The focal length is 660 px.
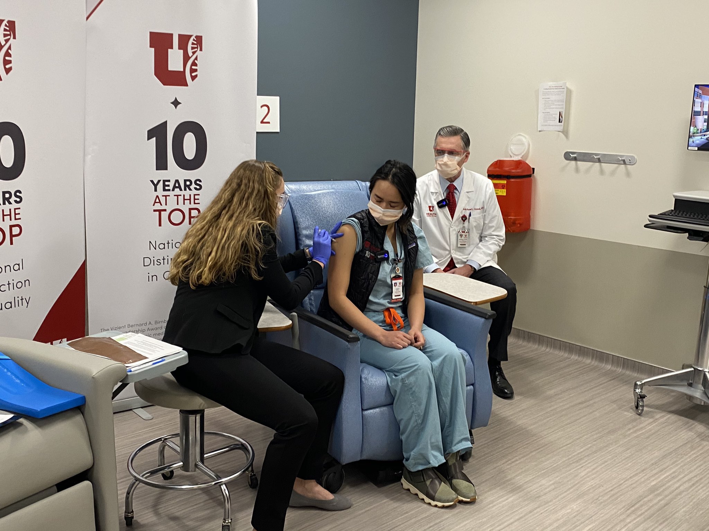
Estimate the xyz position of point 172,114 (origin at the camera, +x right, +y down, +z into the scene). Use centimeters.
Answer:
(-78, -65, 285)

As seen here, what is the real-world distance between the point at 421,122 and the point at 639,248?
1.71 metres

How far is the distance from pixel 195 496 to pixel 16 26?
1806 mm

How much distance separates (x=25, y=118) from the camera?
8.10 feet

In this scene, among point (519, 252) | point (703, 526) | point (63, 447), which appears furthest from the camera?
point (519, 252)

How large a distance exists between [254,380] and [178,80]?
1478 millimetres

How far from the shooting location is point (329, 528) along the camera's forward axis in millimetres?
2188

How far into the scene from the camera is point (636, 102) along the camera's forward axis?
3.42 meters

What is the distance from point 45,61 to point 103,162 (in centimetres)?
43

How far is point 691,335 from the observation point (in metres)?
3.36

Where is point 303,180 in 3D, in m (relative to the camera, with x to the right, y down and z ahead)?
(-0.31, -0.51, 4.02)

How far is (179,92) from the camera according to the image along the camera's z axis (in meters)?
2.85

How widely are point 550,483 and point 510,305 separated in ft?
3.40

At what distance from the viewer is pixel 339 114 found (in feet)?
13.5

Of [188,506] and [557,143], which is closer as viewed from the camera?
[188,506]

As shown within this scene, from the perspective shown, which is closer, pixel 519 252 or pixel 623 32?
pixel 623 32

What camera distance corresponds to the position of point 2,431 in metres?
1.61

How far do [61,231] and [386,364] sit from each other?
1.41m

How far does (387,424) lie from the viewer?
2.39 metres

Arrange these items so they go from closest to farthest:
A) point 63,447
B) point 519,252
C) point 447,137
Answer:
point 63,447, point 447,137, point 519,252

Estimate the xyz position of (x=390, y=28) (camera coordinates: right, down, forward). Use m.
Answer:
(0.23, -1.53, 4.28)

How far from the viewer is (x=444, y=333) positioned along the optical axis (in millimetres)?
2707

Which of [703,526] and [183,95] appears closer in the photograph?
[703,526]
